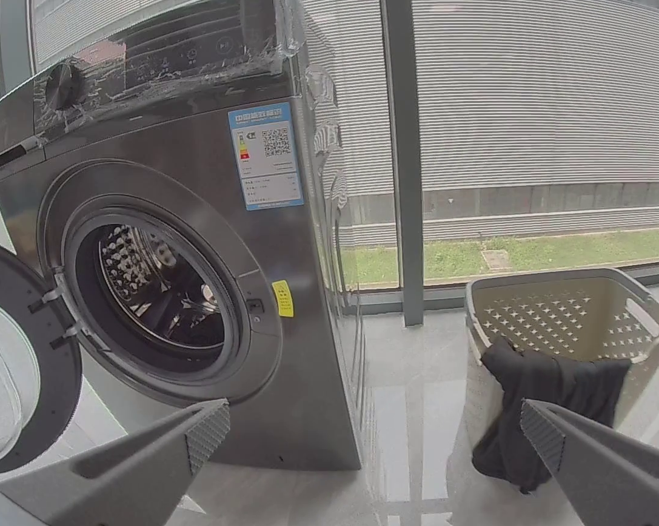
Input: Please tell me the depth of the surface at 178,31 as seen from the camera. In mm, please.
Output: 268 mm
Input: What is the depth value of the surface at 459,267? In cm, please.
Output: 106.8 cm
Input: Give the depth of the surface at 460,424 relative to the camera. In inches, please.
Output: 26.6 in
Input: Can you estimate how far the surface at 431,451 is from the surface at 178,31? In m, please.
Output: 0.857 m
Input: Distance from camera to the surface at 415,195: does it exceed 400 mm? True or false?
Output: True
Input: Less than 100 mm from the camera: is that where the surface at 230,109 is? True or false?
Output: False
